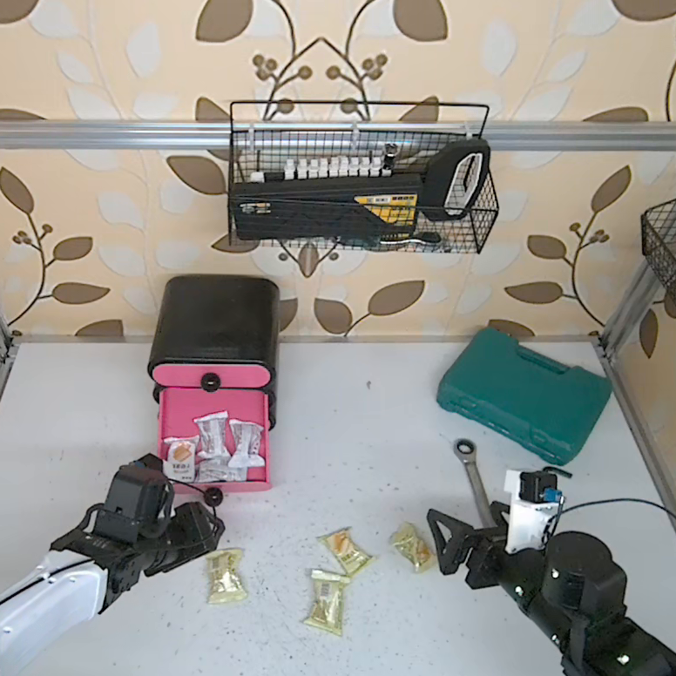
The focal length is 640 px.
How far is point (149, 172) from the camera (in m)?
0.999
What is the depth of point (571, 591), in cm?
60.3
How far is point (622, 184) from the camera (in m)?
1.010
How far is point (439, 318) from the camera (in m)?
1.229
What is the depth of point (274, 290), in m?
1.092
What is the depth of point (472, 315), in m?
1.226
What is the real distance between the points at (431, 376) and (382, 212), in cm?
40.0
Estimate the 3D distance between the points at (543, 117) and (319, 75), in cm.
32.9
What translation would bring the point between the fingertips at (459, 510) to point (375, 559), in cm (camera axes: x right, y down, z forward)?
-8.5, 9.3, 12.8
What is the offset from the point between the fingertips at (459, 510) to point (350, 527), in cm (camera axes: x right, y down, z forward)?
-11.5, 5.4, 16.8
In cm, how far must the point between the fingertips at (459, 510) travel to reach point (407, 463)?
24.6
